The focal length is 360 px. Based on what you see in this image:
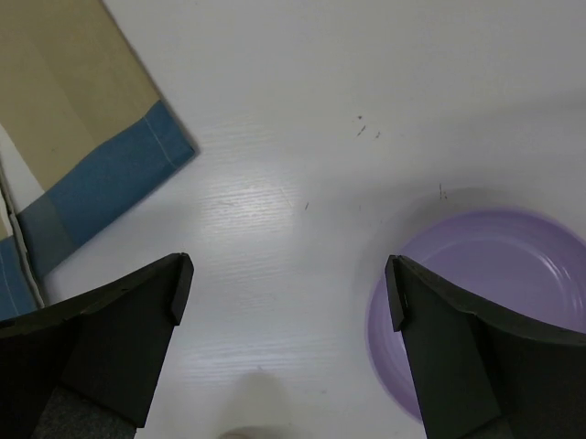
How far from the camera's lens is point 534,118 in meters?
0.295

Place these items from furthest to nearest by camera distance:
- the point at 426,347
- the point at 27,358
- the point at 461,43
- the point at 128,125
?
the point at 128,125, the point at 461,43, the point at 426,347, the point at 27,358

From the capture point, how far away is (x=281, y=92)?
12.34 inches

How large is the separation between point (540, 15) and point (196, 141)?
307mm

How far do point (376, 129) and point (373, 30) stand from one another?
0.272 feet

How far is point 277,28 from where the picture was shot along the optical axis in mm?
309

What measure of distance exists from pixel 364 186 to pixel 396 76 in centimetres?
9.6

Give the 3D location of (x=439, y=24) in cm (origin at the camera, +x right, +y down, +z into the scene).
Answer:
(11.5, -16.0, 29.6)

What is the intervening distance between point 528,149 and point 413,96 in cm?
10.6

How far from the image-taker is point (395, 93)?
0.998 feet

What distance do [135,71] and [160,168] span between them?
0.300 feet

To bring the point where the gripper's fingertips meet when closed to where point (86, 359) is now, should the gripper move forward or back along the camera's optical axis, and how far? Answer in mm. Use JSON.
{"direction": "back", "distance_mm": 66}

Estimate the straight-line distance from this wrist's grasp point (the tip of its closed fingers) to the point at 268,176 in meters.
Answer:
0.182

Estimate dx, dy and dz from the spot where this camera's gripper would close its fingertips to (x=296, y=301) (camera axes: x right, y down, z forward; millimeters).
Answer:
(1, 58, 181)

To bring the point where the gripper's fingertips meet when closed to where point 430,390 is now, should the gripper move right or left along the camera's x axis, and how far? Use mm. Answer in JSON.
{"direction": "right", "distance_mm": 44}

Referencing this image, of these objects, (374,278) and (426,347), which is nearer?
(426,347)

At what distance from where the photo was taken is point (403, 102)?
304 millimetres

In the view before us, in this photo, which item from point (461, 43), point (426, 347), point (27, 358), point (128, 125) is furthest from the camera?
point (128, 125)

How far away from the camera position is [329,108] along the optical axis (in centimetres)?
31.1

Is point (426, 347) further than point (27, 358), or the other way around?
point (426, 347)

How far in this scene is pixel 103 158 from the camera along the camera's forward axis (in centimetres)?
33.2

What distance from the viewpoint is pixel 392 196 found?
31.2 cm

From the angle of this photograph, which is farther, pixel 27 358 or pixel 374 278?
pixel 374 278

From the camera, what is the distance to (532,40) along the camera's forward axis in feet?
0.953

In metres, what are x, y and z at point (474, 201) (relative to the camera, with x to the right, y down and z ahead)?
(0.148, -0.013, 0.305)

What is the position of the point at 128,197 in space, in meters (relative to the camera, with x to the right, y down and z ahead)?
(-0.161, -0.018, 0.334)

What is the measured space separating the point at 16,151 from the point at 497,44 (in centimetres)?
44.8
